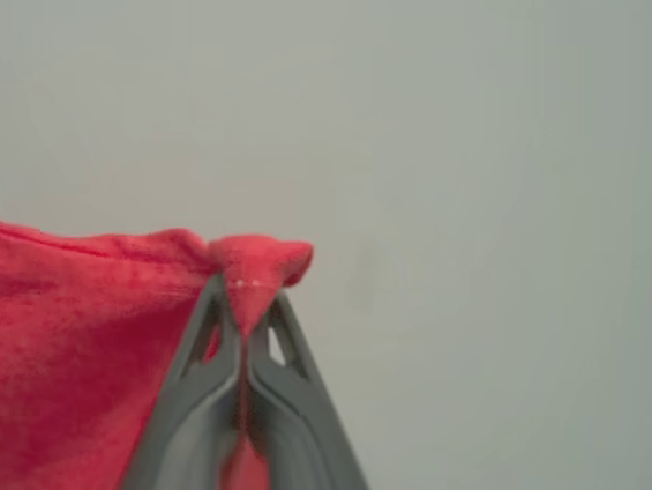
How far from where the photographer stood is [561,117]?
1.332ft

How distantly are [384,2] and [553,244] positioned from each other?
0.195 m

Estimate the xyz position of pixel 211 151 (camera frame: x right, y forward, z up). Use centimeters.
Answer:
(-7.6, 37.1, 6.2)

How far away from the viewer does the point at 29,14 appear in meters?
0.336

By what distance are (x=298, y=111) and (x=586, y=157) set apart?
0.194 meters

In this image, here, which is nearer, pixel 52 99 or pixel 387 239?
pixel 52 99

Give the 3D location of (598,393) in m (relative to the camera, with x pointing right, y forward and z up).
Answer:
(0.183, 0.425, -0.101)

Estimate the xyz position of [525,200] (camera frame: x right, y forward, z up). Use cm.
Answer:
(13.0, 40.7, 3.0)

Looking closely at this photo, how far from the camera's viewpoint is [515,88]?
1.312 feet

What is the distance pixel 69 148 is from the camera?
355 millimetres

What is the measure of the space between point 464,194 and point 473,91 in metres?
0.068

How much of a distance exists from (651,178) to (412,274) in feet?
0.547

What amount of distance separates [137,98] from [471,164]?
0.739 ft

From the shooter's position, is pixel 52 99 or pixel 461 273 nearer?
pixel 52 99

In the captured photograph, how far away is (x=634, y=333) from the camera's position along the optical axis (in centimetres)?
42.0

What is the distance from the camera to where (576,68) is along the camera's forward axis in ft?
1.327

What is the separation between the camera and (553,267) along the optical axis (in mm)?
412

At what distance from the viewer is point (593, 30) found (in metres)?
0.404

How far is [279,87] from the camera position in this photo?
0.372 m

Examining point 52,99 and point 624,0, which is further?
point 624,0

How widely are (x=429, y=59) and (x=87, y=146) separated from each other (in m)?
0.234
